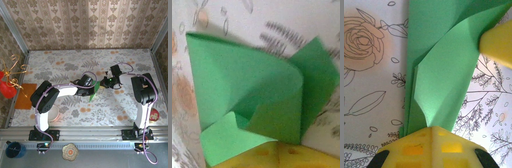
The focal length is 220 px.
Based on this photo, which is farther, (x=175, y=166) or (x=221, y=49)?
(x=175, y=166)

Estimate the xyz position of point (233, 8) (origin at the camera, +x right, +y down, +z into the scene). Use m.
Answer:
(-0.009, -0.031, 0.090)

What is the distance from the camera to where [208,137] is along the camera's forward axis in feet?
0.444

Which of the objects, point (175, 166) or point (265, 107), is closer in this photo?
point (265, 107)

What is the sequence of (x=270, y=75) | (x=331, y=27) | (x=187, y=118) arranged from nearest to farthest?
(x=331, y=27) < (x=270, y=75) < (x=187, y=118)

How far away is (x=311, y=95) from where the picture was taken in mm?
74

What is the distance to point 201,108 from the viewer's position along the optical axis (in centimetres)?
13.4

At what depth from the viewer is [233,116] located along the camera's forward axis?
10.7cm

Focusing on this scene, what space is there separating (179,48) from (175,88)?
3.7 centimetres

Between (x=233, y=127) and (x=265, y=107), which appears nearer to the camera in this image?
(x=265, y=107)

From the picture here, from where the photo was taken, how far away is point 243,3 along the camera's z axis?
0.085 meters

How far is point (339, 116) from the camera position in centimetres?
6.9

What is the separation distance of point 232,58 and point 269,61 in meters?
0.021

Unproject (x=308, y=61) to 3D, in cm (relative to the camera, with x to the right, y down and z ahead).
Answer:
(1.7, -0.7, 7.1)

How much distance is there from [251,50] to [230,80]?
0.069ft

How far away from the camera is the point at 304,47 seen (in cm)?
7.0

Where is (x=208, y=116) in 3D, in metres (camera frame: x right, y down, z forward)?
(-0.026, 0.018, 0.130)

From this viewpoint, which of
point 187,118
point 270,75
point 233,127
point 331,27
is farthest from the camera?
point 187,118

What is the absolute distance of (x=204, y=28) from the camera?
0.366 ft

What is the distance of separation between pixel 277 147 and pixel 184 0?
88 mm

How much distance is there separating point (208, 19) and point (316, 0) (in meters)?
0.061

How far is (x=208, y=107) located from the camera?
12.6cm

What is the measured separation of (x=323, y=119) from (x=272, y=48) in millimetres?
31
